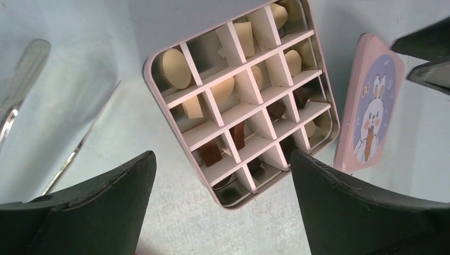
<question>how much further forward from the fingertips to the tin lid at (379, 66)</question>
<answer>About 204 millimetres.</answer>
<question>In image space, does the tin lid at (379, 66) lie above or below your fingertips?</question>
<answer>Above.</answer>
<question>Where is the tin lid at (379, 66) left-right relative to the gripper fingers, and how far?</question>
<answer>232 millimetres right.</answer>
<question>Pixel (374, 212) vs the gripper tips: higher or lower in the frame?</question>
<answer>Lower.</answer>
